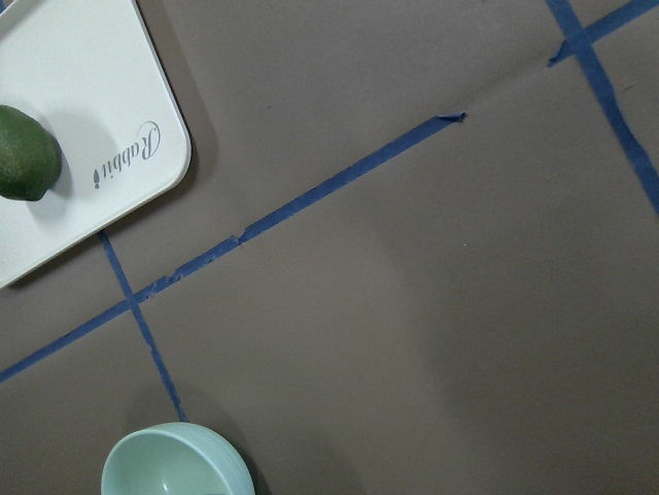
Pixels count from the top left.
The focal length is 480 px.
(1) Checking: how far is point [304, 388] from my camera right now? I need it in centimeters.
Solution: approx. 38 centimeters
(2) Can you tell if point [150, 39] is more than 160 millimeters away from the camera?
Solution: yes
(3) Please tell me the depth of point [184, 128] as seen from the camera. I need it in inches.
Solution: approx. 15 inches
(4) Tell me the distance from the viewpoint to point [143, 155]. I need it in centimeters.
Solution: approx. 41 centimeters
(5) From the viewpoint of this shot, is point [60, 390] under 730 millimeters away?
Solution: yes
